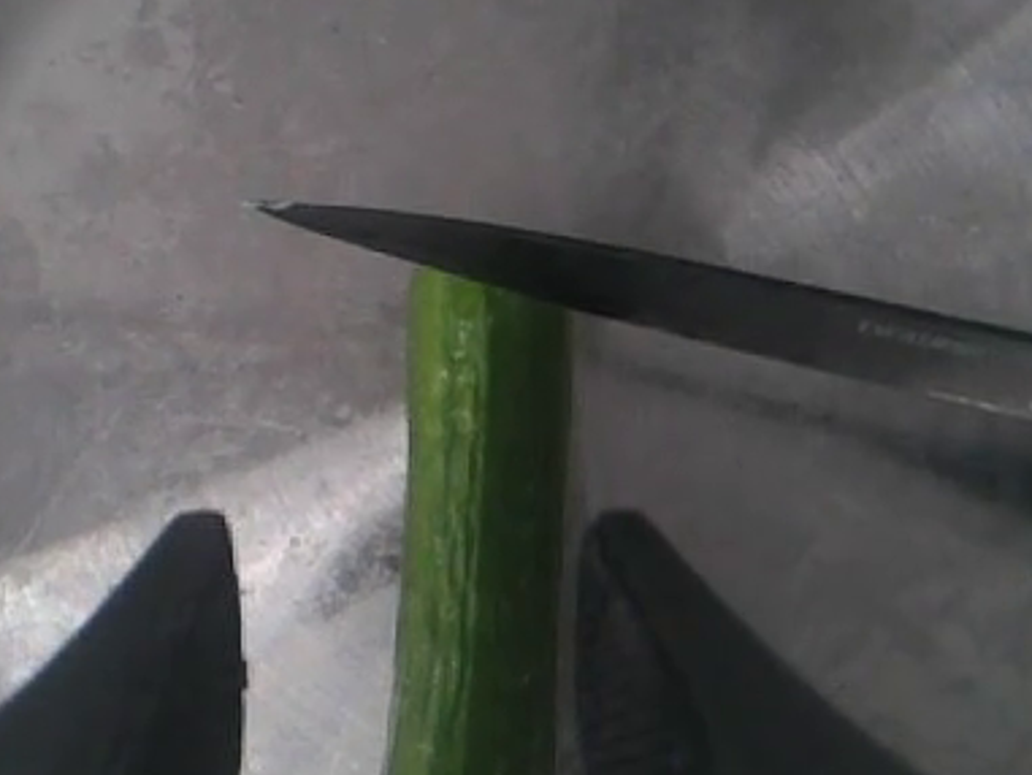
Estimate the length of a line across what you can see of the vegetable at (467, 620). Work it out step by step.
Actual size ≈ 2.1 cm
Edge pixels: (398, 616), (555, 627)
Size in pixels = √((555 − 398)² + (627 − 616)²) = 157 px
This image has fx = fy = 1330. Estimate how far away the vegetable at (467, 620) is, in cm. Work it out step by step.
Depth = focal length × actual size / size in pixels = 1330 × 2.1 / 157 = 17.8 cm
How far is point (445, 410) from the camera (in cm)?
18.8
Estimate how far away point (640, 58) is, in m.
0.216
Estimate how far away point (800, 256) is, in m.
0.206
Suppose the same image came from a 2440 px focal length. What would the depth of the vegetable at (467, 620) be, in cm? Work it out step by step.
Depth = focal length × actual size / size in pixels = 2440 × 2.1 / 157 = 32.6 cm
